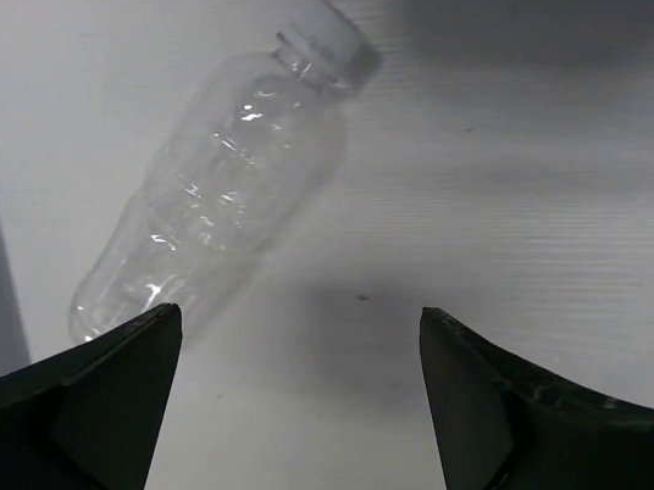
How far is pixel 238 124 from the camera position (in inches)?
10.06

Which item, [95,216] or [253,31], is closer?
[253,31]

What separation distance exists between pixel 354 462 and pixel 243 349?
97 mm

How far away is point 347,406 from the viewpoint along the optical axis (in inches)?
11.00

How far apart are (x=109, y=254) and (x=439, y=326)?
24.4 cm

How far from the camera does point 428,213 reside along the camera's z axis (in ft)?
0.788

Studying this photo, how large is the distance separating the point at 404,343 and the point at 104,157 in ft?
0.675

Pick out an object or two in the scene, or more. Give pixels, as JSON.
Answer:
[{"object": "clear white-capped bottle", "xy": [227, 173]}]

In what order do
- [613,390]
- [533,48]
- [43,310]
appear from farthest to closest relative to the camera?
[43,310] → [613,390] → [533,48]

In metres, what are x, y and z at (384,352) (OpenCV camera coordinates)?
(0.032, 0.060, 0.265)

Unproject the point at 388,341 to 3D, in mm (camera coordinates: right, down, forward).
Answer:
(34, 53, 263)

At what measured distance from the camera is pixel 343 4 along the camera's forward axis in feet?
0.747

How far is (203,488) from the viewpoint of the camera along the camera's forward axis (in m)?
0.328

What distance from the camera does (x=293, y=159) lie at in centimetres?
25.2

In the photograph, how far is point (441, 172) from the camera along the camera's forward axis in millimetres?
234

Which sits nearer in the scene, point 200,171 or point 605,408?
point 605,408

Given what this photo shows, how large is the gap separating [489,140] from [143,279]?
216mm

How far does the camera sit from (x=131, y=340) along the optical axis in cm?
11.0
